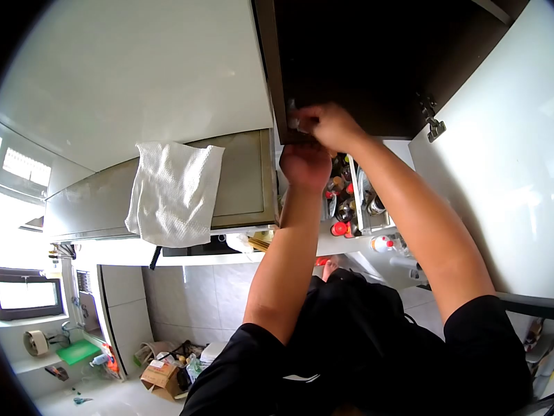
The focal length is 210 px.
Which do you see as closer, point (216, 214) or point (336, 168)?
point (216, 214)

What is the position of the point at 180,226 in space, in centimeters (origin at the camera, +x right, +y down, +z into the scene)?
(-15.7, 2.8, 31.8)

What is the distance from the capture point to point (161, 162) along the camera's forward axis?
0.337 meters

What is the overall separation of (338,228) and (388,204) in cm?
67.3

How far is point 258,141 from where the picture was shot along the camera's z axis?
1.118 ft

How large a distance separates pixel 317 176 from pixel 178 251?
1.101 m

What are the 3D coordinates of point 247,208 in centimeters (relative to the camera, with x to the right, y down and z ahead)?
(-4.5, 0.0, 32.1)

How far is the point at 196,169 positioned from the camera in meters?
0.327

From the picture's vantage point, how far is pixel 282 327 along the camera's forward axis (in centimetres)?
31.0

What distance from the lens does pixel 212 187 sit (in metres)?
0.330

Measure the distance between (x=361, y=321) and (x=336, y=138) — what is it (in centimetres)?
30.2

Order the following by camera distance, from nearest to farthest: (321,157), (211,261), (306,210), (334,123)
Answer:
(334,123) < (306,210) < (321,157) < (211,261)

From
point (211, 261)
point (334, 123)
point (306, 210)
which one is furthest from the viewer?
point (211, 261)

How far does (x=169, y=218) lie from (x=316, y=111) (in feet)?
1.006

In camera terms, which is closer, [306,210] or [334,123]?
[334,123]

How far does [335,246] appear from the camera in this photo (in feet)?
3.365

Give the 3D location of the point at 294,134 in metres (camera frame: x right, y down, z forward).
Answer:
(0.034, -0.149, 0.412)

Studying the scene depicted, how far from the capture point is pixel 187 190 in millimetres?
330

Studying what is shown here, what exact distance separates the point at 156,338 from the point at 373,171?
2257 mm

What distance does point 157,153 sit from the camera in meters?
0.336

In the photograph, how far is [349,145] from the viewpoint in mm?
321

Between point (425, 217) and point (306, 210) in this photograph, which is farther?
point (306, 210)

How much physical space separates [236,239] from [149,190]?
699 mm
